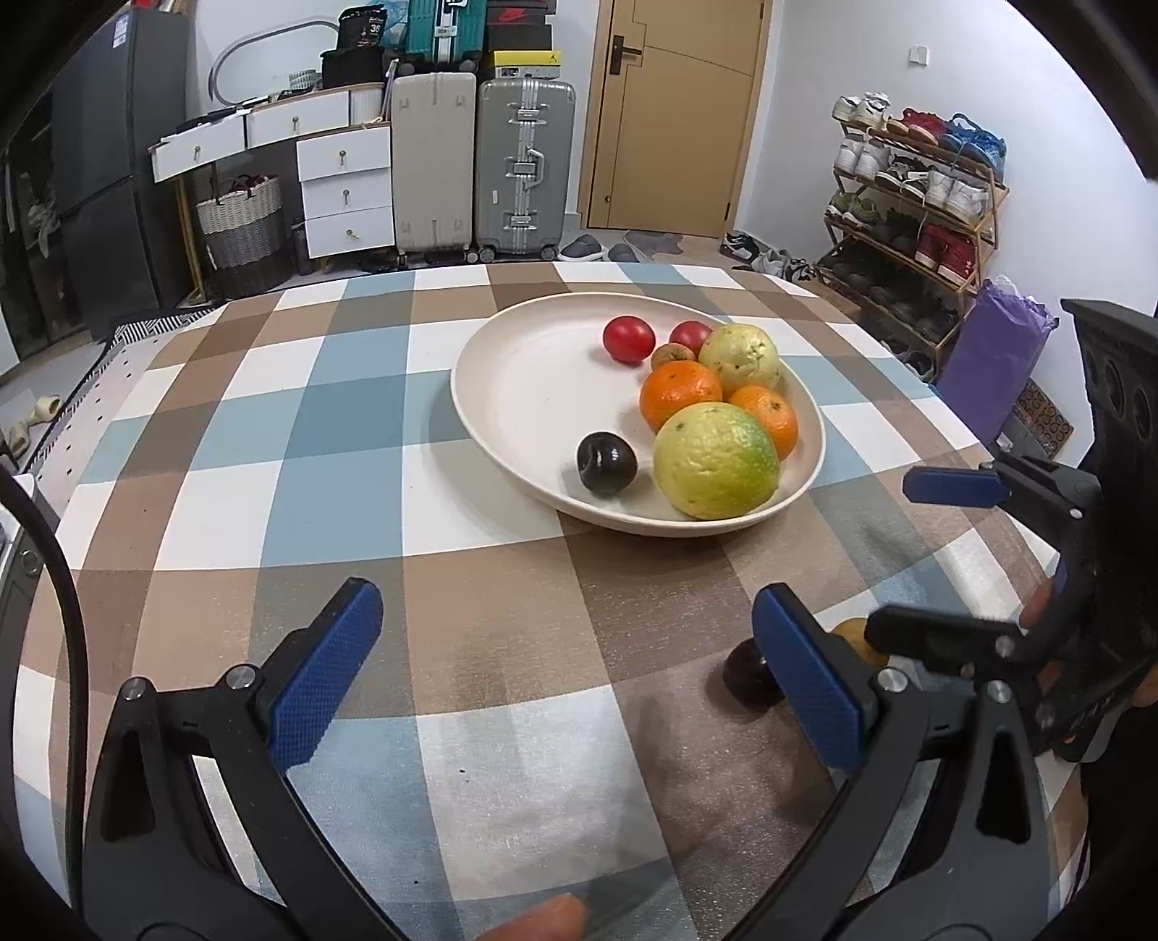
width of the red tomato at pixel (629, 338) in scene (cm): 3
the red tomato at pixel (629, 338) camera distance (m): 0.26
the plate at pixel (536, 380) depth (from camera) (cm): 25
